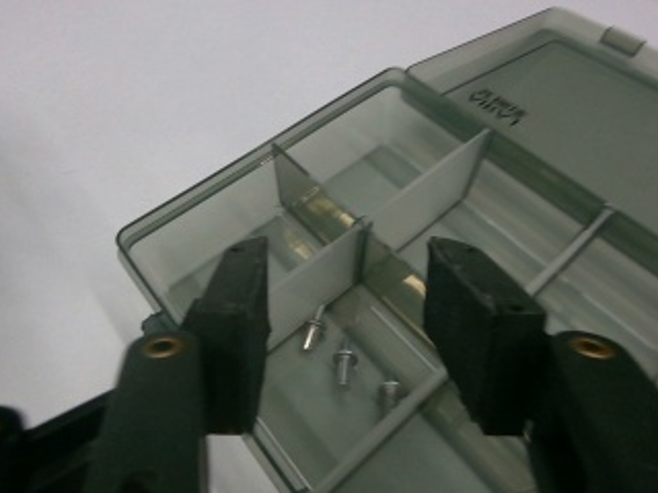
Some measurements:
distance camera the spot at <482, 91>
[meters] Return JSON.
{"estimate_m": 0.220}
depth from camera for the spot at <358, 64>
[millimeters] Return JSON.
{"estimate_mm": 252}
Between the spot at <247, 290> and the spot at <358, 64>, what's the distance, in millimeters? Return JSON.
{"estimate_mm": 208}
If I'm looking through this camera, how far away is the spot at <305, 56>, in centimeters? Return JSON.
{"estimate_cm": 25.6}
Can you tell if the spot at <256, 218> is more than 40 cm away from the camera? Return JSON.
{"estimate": false}
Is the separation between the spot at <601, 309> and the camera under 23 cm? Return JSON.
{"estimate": true}
